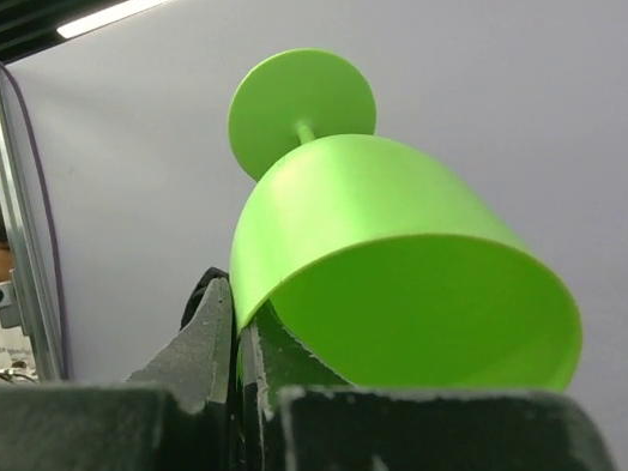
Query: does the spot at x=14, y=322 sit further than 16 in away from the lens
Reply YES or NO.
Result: YES.
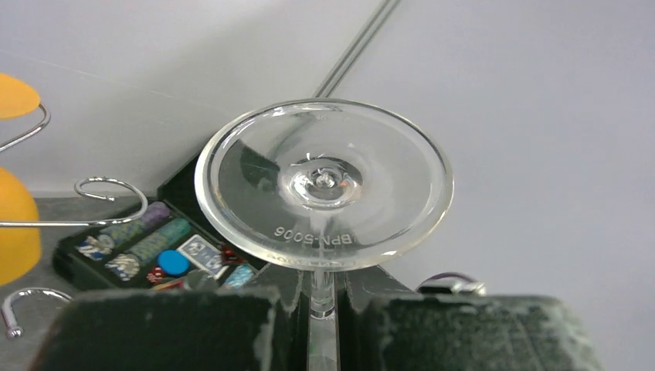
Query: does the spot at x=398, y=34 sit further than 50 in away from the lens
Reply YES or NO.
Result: NO.
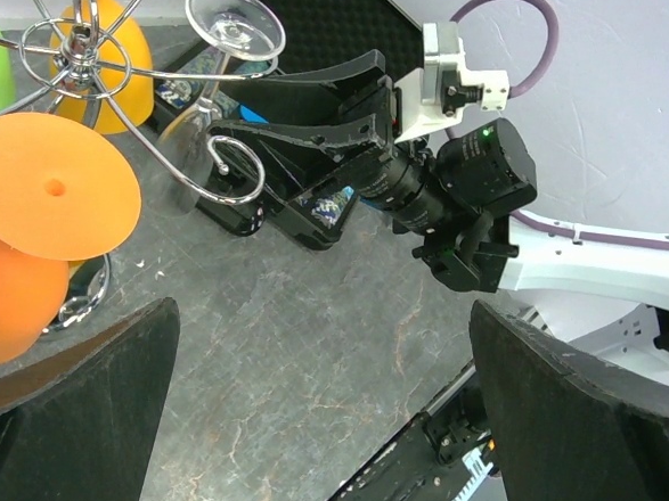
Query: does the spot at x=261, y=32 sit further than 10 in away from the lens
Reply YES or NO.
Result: YES.
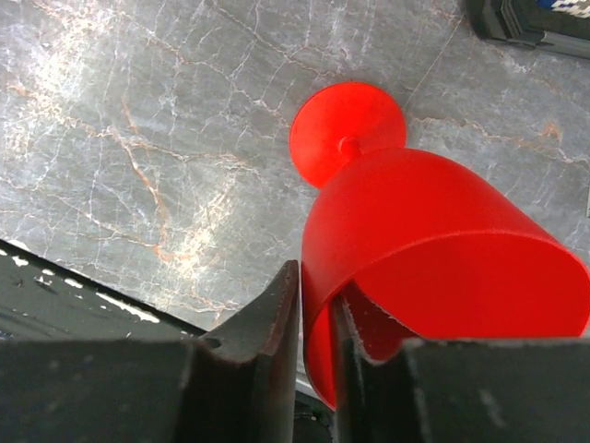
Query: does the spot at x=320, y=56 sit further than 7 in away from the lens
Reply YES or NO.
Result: YES.
